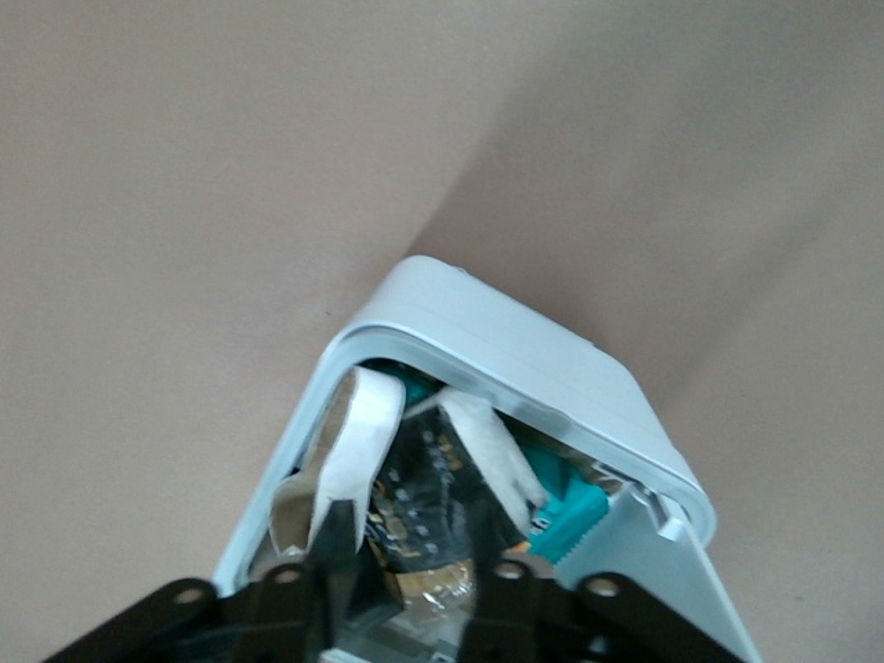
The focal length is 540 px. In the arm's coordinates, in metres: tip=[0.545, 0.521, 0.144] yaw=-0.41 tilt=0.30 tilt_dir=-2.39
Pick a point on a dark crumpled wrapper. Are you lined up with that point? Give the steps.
Dark crumpled wrapper: pixel (415, 484)
Going straight down, the gripper lands at: (419, 490)
Offset right in the image ≈ -0.001 m
Offset up in the image ≈ 0.002 m
Image right, in the arm's axes = (cos(yaw), sin(yaw)) = (cos(-0.41), sin(-0.41)) = (0.917, -0.399)
Image up, in the arm's axes = (-sin(yaw), cos(yaw)) = (0.399, 0.917)
Move = offset right · image right + offset up · image up = -0.001 · (0.917, -0.399) + 0.002 · (0.399, 0.917) = (0.000, 0.002) m
Target = tip + move = (0.545, 0.521) + (0.000, 0.002) = (0.545, 0.523) m
Length of the move = √(0.000² + 0.002²) = 0.002 m
Lined up (within 0.02 m)? 0.002 < 0.02, so yes
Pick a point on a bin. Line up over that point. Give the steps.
Bin: pixel (484, 325)
Going straight down, the gripper lands at: (419, 490)
Offset right in the image ≈ 0.019 m
Offset up in the image ≈ 0.039 m
Image right, in the arm's axes = (cos(yaw), sin(yaw)) = (cos(-0.41), sin(-0.41)) = (0.917, -0.399)
Image up, in the arm's axes = (-sin(yaw), cos(yaw)) = (0.399, 0.917)
Move = offset right · image right + offset up · image up = 0.019 · (0.917, -0.399) + 0.039 · (0.399, 0.917) = (0.033, 0.028) m
Target = tip + move = (0.545, 0.521) + (0.033, 0.028) = (0.578, 0.549) m
Length of the move = √(0.033² + 0.028²) = 0.043 m
Already lined up (within 0.02 m)? 0.043 ≥ 0.02, so no
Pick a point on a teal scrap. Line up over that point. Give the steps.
Teal scrap: pixel (567, 518)
Going straight down, the gripper lands at: (419, 490)
Offset right in the image ≈ 0.054 m
Offset up in the image ≈ -0.027 m
Image right, in the arm's axes = (cos(yaw), sin(yaw)) = (cos(-0.41), sin(-0.41)) = (0.917, -0.399)
Image up, in the arm's axes = (-sin(yaw), cos(yaw)) = (0.399, 0.917)
Move = offset right · image right + offset up · image up = 0.054 · (0.917, -0.399) + (-0.027) · (0.399, 0.917) = (0.039, -0.046) m
Target = tip + move = (0.545, 0.521) + (0.039, -0.046) = (0.584, 0.475) m
Length of the move = √(0.039² + (-0.046)²) = 0.060 m
Already lined up (within 0.02 m)? 0.060 ≥ 0.02, so no
